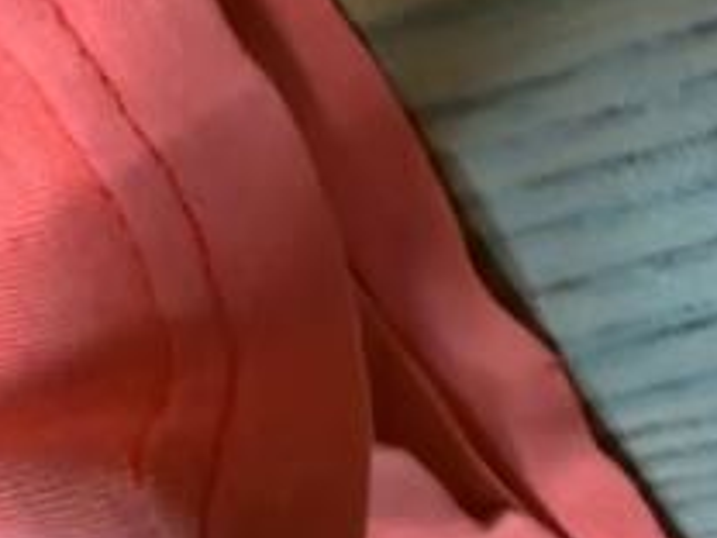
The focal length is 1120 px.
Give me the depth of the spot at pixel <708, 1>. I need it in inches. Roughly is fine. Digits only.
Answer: 4
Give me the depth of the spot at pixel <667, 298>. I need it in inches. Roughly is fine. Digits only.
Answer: 5
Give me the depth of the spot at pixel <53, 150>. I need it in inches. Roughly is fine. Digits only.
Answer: 4
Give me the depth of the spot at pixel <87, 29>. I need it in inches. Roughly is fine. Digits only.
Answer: 4
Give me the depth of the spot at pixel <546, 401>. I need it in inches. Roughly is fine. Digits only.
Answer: 5
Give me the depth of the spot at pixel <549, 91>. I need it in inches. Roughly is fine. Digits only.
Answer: 4
